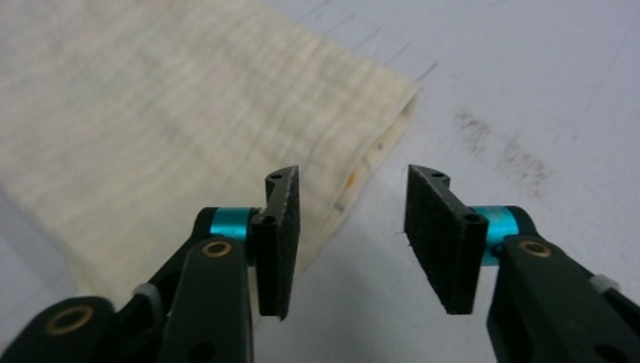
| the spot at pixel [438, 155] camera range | 5.8 inches. |
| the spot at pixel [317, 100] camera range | 6.2 inches. |
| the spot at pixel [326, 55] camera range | 6.9 inches. |
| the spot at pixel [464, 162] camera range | 5.8 inches. |
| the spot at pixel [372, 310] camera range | 4.4 inches. |
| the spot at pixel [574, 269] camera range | 2.4 inches. |
